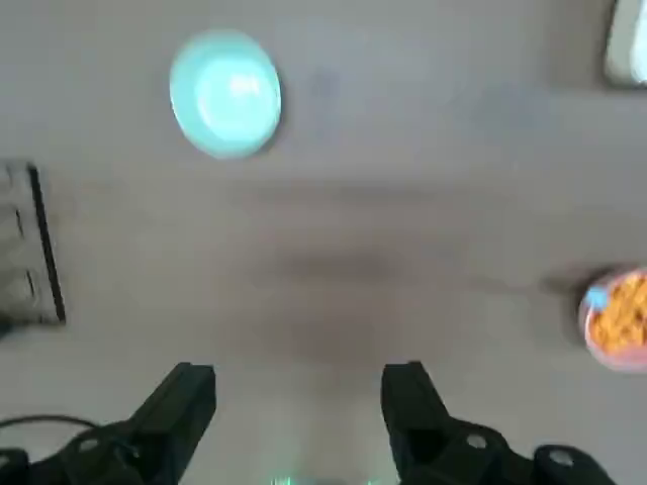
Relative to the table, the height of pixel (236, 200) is 0.0cm.
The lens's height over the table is 49.2cm.
